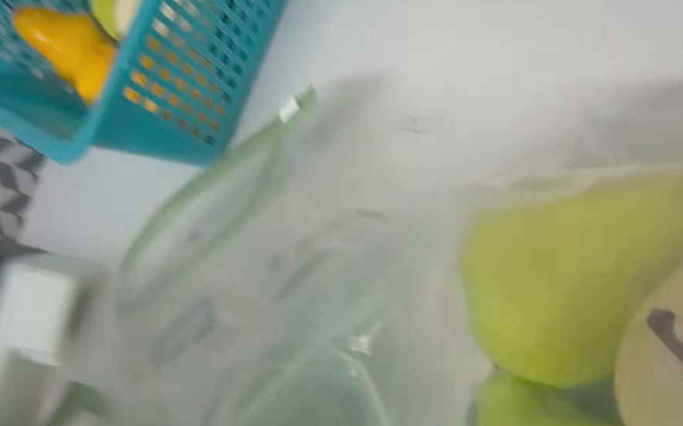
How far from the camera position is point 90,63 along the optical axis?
0.444 meters

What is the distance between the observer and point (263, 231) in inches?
13.32

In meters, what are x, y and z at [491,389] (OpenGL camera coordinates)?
(0.060, -0.065, -0.200)

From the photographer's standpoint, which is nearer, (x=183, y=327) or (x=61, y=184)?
(x=183, y=327)

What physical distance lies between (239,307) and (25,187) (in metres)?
0.421

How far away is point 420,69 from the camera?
30.2 centimetres

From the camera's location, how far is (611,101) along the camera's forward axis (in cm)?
23.2

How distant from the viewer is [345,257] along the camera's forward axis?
293 mm

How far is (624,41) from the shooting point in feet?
0.777

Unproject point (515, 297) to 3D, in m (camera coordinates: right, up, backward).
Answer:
(0.060, -0.027, -0.174)

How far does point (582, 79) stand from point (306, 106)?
0.174m

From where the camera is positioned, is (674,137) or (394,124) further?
(394,124)

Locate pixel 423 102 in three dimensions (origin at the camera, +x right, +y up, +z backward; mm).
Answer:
(48, 58, -294)

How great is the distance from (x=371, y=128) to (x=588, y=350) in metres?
0.181

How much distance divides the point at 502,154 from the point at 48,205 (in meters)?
0.484

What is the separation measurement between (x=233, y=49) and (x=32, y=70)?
0.903 ft

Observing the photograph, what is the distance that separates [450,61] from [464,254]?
0.434 ft

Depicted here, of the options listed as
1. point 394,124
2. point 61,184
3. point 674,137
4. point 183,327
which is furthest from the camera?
point 61,184

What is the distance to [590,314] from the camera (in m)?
0.164

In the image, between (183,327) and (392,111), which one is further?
(183,327)

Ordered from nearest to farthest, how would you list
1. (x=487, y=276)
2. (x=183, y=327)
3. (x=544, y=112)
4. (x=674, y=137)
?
(x=487, y=276) → (x=674, y=137) → (x=544, y=112) → (x=183, y=327)

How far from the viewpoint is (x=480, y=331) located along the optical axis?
189 mm

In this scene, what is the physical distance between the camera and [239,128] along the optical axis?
1.272 ft
